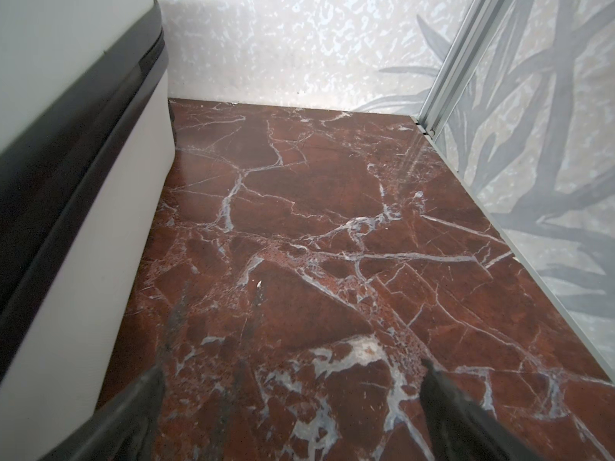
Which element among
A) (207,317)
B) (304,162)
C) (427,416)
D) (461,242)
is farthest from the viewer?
(304,162)

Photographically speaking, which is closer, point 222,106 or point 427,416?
point 427,416

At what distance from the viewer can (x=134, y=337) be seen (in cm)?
15.7

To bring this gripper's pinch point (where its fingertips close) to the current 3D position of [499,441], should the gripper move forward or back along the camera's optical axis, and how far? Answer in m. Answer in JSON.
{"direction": "back", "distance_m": 0.029}

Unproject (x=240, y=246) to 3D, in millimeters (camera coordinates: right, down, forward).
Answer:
(-57, 12, 216)

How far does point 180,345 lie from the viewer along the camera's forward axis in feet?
0.52

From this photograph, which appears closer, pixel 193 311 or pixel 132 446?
pixel 132 446

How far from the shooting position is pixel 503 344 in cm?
20.4

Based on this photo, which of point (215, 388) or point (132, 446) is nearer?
point (132, 446)

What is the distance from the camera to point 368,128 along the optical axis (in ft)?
1.25

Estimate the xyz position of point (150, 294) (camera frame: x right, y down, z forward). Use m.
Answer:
(-0.111, 0.043, 0.175)

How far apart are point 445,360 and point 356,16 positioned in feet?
1.31

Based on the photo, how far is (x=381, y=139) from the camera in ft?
1.21

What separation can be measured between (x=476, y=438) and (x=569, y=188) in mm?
335

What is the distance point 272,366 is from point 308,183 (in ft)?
0.58

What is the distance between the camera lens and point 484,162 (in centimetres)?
39.2

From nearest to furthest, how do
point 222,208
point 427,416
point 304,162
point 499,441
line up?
point 499,441 → point 427,416 → point 222,208 → point 304,162

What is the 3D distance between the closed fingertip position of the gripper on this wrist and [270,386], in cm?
7.4

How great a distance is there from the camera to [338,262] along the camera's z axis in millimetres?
224

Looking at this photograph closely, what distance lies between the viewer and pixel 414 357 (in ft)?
0.60

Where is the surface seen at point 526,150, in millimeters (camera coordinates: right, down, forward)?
(263, -91, 337)

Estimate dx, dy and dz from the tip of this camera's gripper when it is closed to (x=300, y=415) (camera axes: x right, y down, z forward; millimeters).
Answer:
(4, 49, 56)

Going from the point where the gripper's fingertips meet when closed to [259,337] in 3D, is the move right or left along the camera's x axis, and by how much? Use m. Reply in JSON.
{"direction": "left", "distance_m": 0.025}

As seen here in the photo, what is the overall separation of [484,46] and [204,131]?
1.310ft

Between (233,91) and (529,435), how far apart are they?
18.38 inches

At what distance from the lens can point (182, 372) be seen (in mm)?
151

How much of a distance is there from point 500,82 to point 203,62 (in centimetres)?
40.7
